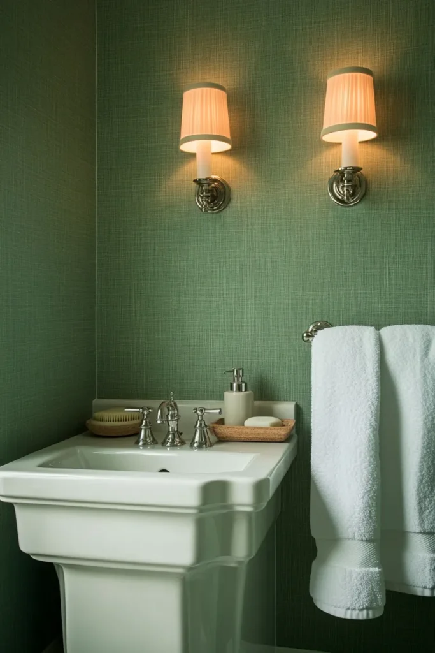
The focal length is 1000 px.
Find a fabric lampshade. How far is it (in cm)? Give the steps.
Location: (349, 105)
Edges: (342, 141), (353, 66)
Span in pixels = sqrt((353 - 342)**2 + (141 - 66)**2) = 76 px
True span ~ 18.6 cm
Depth = focal length * true span / span in pixels = 1000 * 18.6 / 76 = 244.7 cm
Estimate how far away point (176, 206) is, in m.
2.670
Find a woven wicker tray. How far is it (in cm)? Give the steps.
Location: (253, 432)
Edges: (213, 432), (292, 430)
Span in pixels = sqrt((292 - 213)**2 + (432 - 430)**2) = 79 px
True span ~ 19.2 cm
Depth = focal length * true span / span in pixels = 1000 * 19.2 / 79 = 243.0 cm
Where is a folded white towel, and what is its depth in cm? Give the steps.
Location: (347, 473)
Edges: (345, 326), (347, 616)
Span in pixels = sqrt((347 - 345)**2 + (616 - 326)**2) = 290 px
True span ~ 67.3 cm
Depth = focal length * true span / span in pixels = 1000 * 67.3 / 290 = 232.1 cm
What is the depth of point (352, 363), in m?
2.366
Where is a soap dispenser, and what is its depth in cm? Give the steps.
Location: (237, 400)
Edges: (237, 426), (238, 368)
Span in pixels = sqrt((238 - 237)**2 + (426 - 368)**2) = 58 px
True span ~ 14.6 cm
Depth = focal length * true span / span in pixels = 1000 * 14.6 / 58 = 251.7 cm
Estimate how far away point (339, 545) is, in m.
2.314
